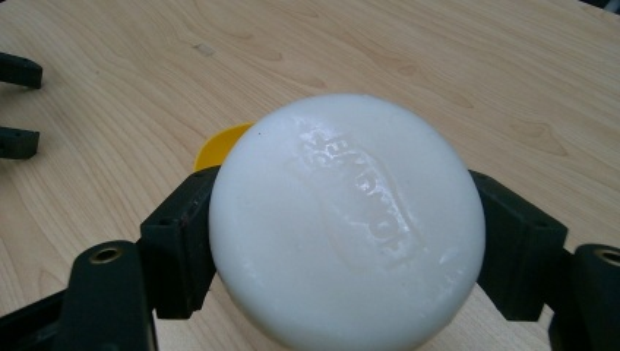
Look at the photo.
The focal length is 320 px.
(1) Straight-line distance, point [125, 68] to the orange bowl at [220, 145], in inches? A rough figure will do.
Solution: approx. 7 in
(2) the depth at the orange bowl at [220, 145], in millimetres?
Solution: approx. 163 mm
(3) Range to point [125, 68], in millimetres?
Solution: approx. 276 mm
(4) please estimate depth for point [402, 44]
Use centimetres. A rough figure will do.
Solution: approx. 27 cm
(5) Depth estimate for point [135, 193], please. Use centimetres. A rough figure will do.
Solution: approx. 21 cm
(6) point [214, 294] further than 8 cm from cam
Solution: yes
